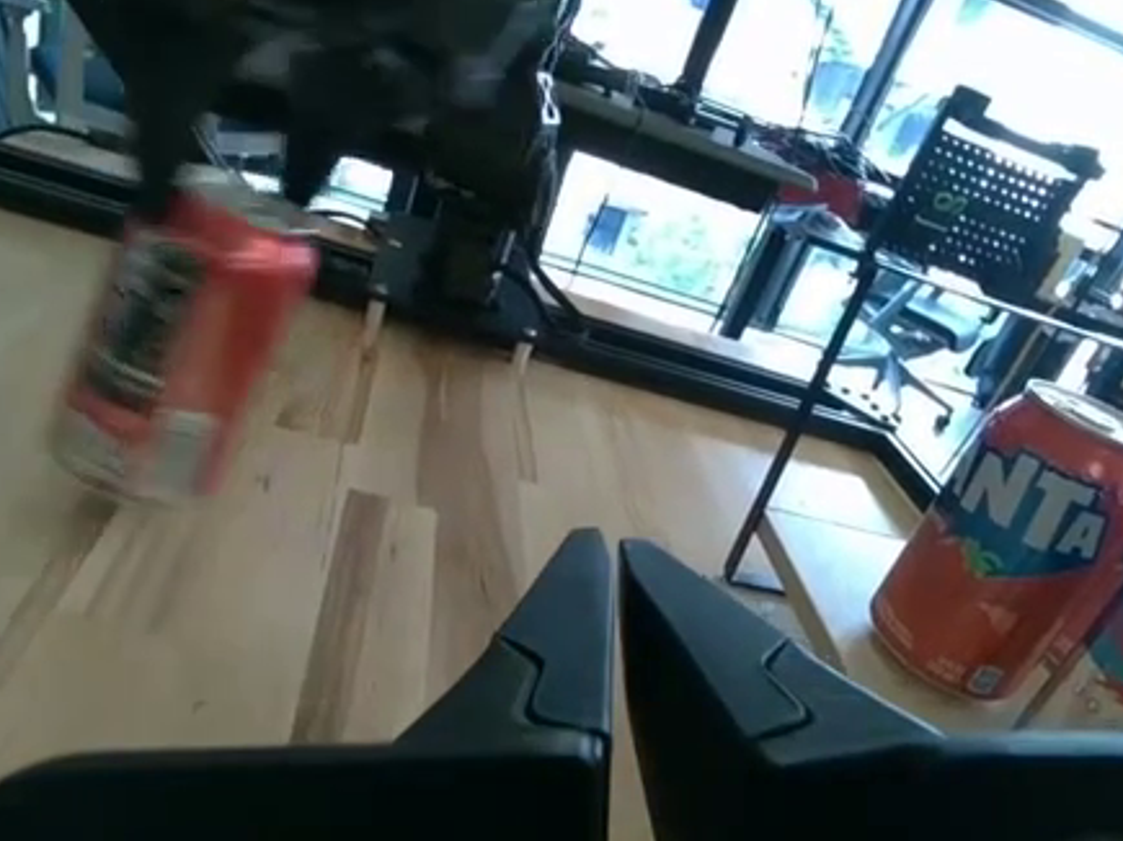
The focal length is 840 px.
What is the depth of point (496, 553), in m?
0.400
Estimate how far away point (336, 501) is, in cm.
39.3
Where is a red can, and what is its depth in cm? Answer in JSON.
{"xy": [1039, 514], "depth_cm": 30.0}
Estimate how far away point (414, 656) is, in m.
0.325
